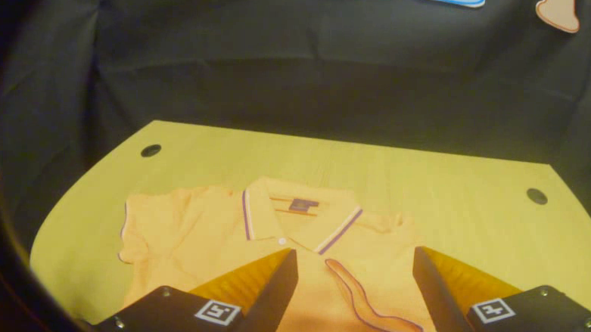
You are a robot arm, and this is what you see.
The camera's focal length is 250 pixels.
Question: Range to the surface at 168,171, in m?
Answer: That's 0.434 m.

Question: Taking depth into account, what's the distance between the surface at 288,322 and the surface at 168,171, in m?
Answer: Roughly 0.371 m in a straight line.

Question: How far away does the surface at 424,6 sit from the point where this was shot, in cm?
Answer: It's about 31.2 cm away.

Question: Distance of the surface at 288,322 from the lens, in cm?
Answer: 20.5 cm, roughly.

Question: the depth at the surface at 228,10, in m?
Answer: The depth is 0.441 m.

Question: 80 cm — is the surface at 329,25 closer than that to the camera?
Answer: yes

